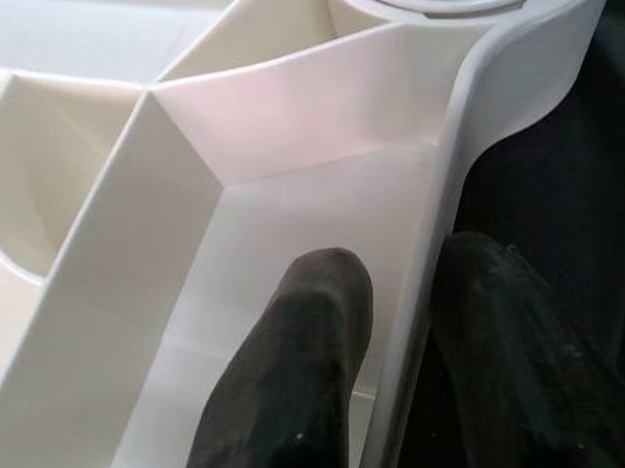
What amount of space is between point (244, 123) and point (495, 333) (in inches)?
3.31

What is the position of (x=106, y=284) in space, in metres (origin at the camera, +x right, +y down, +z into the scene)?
(-0.043, 0.011, 0.121)

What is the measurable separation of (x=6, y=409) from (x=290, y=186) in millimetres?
78

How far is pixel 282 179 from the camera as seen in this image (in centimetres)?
14.8

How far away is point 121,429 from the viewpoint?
5.11 inches

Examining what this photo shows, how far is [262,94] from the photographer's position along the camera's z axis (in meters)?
0.12

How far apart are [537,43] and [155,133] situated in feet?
0.28

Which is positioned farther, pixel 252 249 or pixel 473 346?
pixel 252 249

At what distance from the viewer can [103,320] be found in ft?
0.40

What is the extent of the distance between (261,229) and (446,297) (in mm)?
70

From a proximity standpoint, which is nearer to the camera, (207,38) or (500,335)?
(500,335)

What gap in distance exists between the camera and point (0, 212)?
0.13 metres

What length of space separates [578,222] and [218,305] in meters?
0.09

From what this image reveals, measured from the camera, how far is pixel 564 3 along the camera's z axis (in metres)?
0.09

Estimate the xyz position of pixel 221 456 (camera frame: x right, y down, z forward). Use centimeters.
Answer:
(-0.9, 2.3, 5.9)

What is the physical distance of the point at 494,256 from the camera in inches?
3.21

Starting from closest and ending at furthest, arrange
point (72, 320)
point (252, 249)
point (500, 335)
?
1. point (500, 335)
2. point (72, 320)
3. point (252, 249)

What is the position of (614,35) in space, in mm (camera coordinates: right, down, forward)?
(77, -51, 137)

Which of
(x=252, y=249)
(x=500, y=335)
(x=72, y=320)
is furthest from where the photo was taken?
(x=252, y=249)

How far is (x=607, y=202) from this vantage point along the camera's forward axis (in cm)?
11.8

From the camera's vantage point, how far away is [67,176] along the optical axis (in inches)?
5.71

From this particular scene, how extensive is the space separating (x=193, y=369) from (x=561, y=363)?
9.1 centimetres
